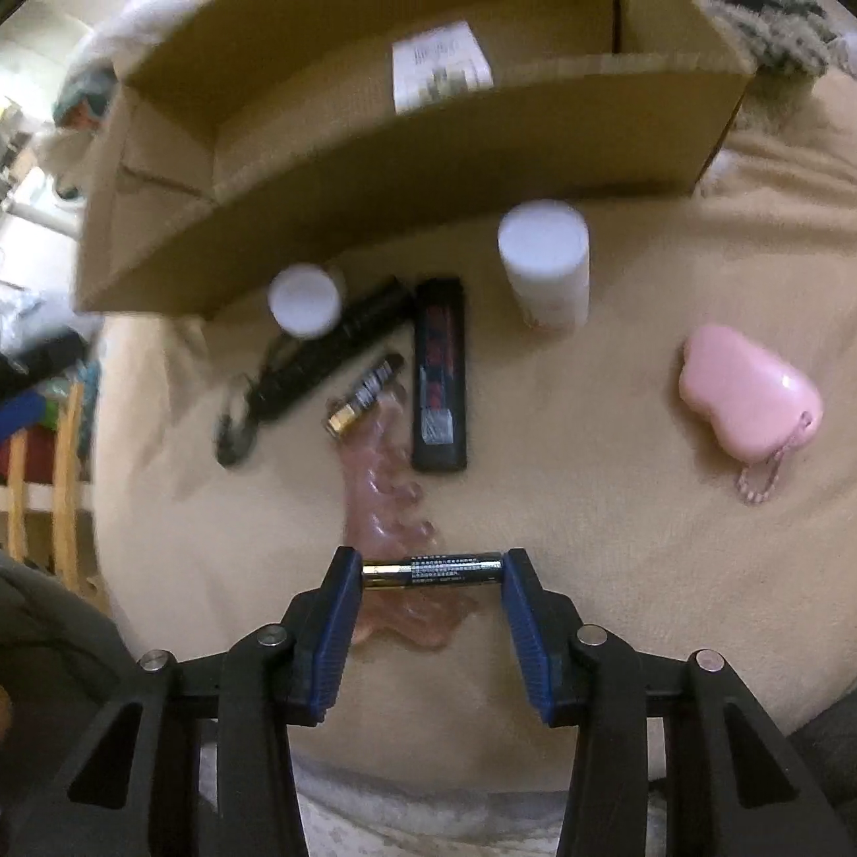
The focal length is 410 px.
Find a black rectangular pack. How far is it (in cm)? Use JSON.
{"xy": [438, 382], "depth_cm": 14.3}
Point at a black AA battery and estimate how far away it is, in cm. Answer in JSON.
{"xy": [432, 572], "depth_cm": 11.8}
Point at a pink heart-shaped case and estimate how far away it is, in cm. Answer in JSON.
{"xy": [750, 391], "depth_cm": 9.8}
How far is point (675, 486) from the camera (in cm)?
11.5
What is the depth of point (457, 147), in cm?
9.5
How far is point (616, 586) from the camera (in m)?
0.12
